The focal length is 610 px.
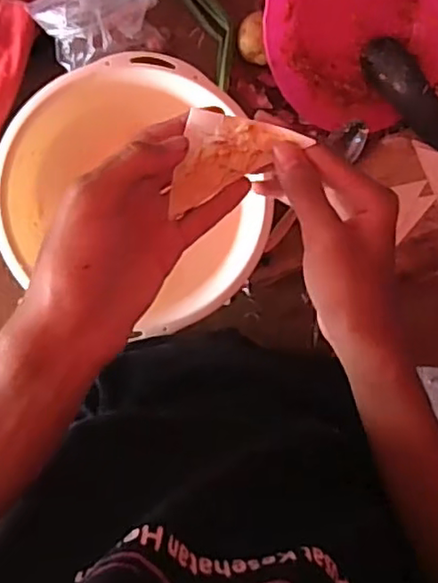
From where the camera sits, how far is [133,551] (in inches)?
10.54

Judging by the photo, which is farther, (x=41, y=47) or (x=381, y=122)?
(x=381, y=122)

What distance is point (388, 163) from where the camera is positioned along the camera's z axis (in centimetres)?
65.8

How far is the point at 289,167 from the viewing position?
0.336 m

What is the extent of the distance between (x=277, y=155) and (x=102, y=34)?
31.8 centimetres

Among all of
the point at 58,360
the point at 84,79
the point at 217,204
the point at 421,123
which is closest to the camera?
the point at 58,360

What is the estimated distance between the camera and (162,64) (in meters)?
0.556

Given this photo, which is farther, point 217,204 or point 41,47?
point 41,47

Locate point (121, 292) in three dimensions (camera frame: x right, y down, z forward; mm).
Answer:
(-47, 0, 308)

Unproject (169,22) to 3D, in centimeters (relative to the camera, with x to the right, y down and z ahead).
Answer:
(-5.3, -29.0, 64.0)

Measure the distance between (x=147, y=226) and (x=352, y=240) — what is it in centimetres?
11.1

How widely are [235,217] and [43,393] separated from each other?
36.0cm

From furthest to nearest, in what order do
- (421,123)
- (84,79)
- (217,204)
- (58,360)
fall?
(421,123) > (84,79) > (217,204) > (58,360)

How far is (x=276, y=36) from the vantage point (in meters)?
0.589

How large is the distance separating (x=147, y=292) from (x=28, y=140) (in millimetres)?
296

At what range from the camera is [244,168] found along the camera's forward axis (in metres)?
0.351

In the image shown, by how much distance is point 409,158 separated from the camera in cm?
65.9

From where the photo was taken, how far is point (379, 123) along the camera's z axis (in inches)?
26.36

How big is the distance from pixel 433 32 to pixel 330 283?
0.453m

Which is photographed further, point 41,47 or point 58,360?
point 41,47

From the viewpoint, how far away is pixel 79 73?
0.550 m

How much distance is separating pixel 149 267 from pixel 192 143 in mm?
76

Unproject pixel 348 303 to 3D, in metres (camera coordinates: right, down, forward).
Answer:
(0.072, 0.006, 0.336)
